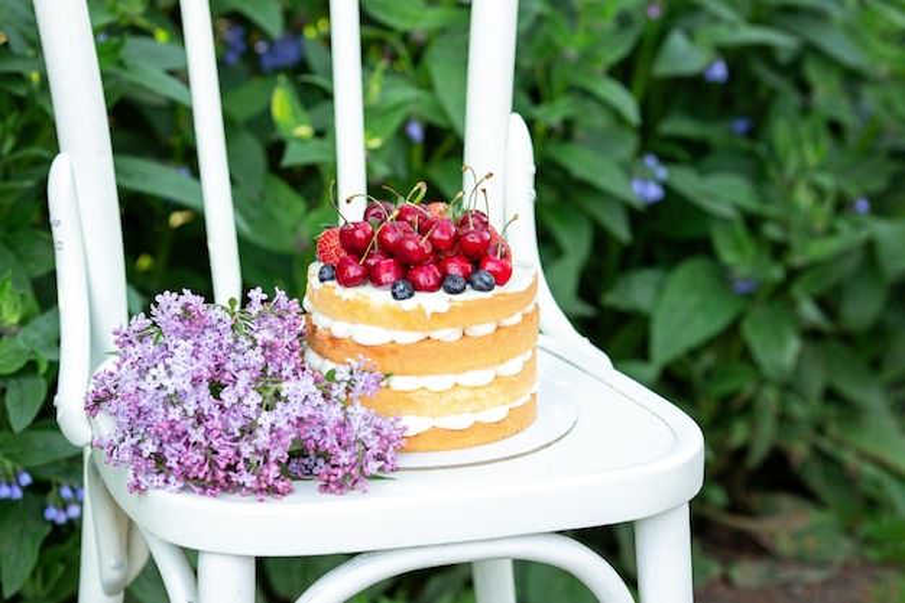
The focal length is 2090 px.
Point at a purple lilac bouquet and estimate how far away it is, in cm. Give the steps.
Location: (236, 402)
Opposite edges: (94, 376), (401, 437)
Apparent span = sqrt((401 - 94)^2 + (437 - 376)^2) = 313 px
Real span ≈ 21.1 cm
Depth = focal length * real span / apparent span = 2090 * 21.1 / 313 = 140.9 cm
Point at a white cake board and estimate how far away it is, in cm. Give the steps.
Location: (512, 446)
Opposite edges: (401, 469), (577, 411)
Apparent span = sqrt((577 - 401)^2 + (469 - 411)^2) = 185 px
Real span ≈ 13.6 cm
Depth = focal length * real span / apparent span = 2090 * 13.6 / 185 = 153.6 cm
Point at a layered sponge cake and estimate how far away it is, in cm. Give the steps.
Location: (431, 328)
Opposite edges: (327, 233), (532, 421)
Apparent span = sqrt((532 - 327)^2 + (421 - 233)^2) = 278 px
Real span ≈ 19.6 cm
Depth = focal length * real span / apparent span = 2090 * 19.6 / 278 = 147.4 cm
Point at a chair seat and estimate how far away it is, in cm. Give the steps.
Location: (463, 496)
Opposite edges: (138, 522), (701, 440)
Apparent span = sqrt((701 - 138)^2 + (522 - 440)^2) = 569 px
Real span ≈ 39.0 cm
Depth = focal length * real span / apparent span = 2090 * 39.0 / 569 = 143.3 cm
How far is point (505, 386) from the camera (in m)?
1.500
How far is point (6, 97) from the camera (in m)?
1.937
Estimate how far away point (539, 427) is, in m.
1.547
